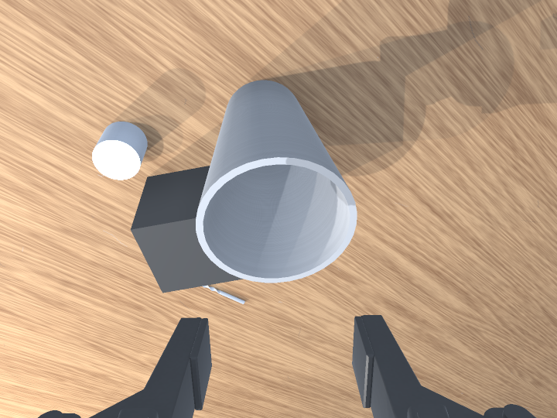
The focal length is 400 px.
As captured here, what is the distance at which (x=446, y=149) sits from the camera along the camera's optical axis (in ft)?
0.912

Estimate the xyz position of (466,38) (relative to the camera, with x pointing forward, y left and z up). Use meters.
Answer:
(0.233, -0.108, 0.098)

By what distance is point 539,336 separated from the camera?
430mm

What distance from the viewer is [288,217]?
0.699ft

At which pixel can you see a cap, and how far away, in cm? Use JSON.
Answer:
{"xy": [120, 151], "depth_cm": 23.2}

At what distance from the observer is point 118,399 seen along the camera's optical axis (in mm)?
436

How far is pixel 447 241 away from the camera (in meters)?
0.332

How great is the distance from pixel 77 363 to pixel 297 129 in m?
0.347

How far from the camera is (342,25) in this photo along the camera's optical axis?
0.223 meters

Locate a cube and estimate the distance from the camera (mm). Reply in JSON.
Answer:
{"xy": [175, 231], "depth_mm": 232}

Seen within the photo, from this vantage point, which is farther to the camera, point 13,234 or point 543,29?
point 13,234

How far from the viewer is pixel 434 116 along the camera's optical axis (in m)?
0.262

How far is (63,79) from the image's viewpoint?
228mm

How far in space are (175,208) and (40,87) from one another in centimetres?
10.2

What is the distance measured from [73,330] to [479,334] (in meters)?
0.395

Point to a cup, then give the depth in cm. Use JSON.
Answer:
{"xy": [272, 200], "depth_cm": 22.4}

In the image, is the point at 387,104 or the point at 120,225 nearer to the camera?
the point at 387,104

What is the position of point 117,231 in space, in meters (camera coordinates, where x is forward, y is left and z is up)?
(0.297, 0.118, -0.016)

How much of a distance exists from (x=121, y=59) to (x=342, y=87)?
12.8 cm

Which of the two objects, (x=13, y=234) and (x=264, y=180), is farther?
(x=13, y=234)
